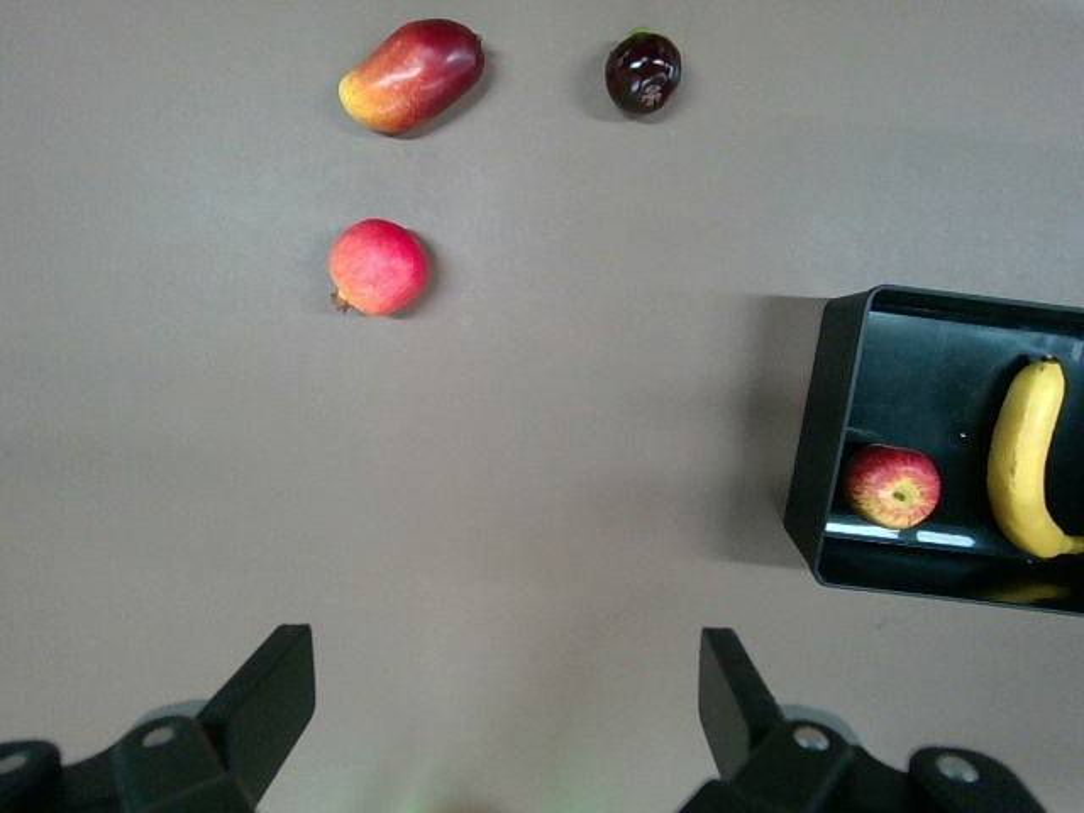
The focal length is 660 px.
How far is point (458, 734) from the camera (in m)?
0.674
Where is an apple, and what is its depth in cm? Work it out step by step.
Pixel: (891, 485)
Opposite edges: (882, 525), (901, 449)
Size in pixels = sqrt((901 - 882)^2 + (525 - 449)^2) = 78 px
Real size ≈ 6.6 cm
Distance from the camera = focal length * real size / size in pixels = 660 * 6.6 / 78 = 55.8 cm
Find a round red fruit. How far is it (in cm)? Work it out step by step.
Pixel: (380, 268)
Opposite edges: (329, 267), (429, 267)
Size in pixels = 429 - 329 = 100 px
Real size ≈ 8.1 cm
Distance from the camera = focal length * real size / size in pixels = 660 * 8.1 / 100 = 53.5 cm
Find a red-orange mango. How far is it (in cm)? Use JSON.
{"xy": [410, 73], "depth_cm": 51.4}
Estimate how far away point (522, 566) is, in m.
0.640
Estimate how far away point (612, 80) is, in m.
0.525
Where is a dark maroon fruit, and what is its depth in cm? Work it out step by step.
Pixel: (642, 70)
Opposite edges: (617, 46), (668, 98)
Size in pixels = sqrt((668 - 617)^2 + (98 - 46)^2) = 73 px
Real size ≈ 5.7 cm
Distance from the camera = focal length * real size / size in pixels = 660 * 5.7 / 73 = 51.5 cm
